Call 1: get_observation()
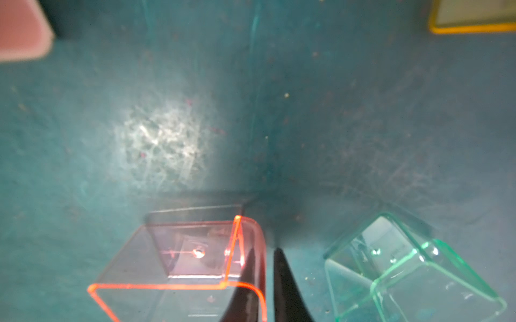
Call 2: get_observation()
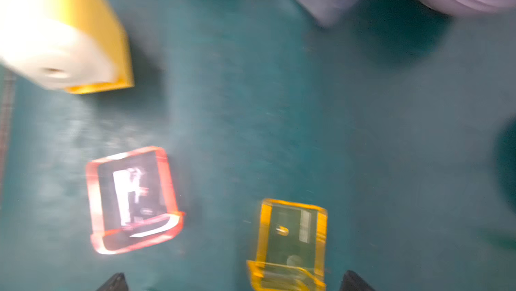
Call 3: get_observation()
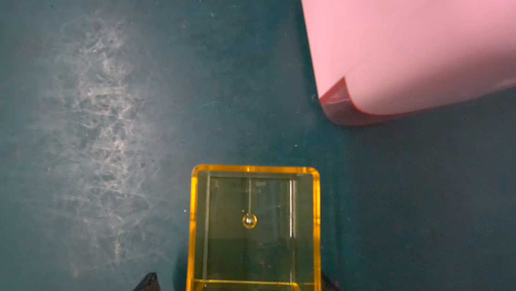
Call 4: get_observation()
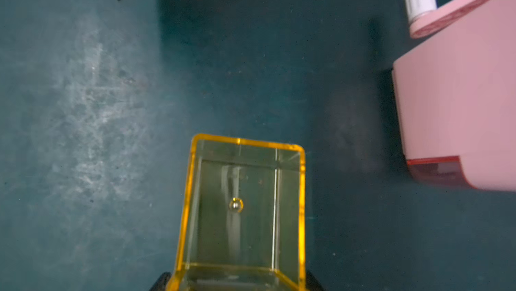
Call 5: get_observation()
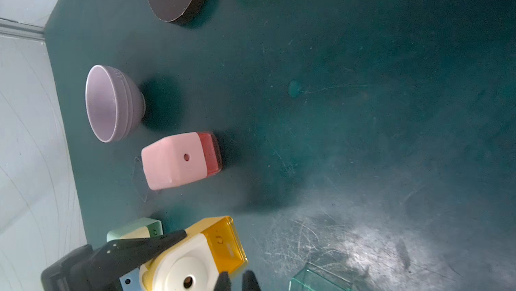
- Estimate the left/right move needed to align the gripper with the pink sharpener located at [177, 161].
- Taken left-right from the claw, the pink sharpener located at [177, 161] is located 5.9 centimeters left.
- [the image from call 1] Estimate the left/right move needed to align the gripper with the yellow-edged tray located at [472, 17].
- The TCP must translate sideways to align with the yellow-edged tray located at [472, 17], by 6.3 centimeters right.
